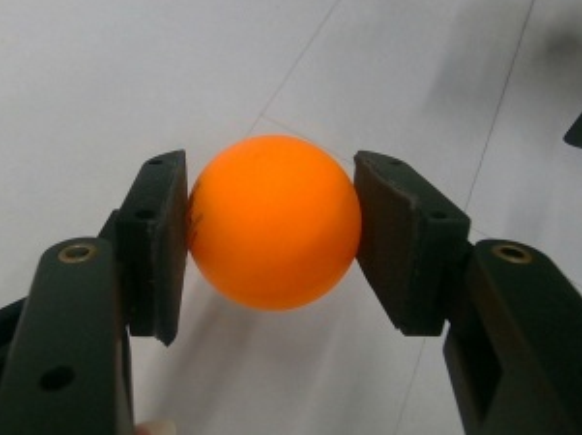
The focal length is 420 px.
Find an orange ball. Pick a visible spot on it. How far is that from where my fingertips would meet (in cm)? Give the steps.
Where the fingertips would meet: pixel (261, 204), depth ≈ 10.8 cm
Orange ball: pixel (273, 217), depth ≈ 7.3 cm
Forward = object depth - fingertip depth = 7.3 - 10.8 = -3.5 cm
Right of the fingertips ≈ 0.1 cm
Down from the fingertips ≈ 0.4 cm
Total distance = √(forward² + right² + down²) = √((-3.5)² + 0.1² + 0.4²) = 3.5 cm
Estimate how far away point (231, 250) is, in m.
0.076
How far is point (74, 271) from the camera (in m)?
0.064
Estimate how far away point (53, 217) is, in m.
0.144
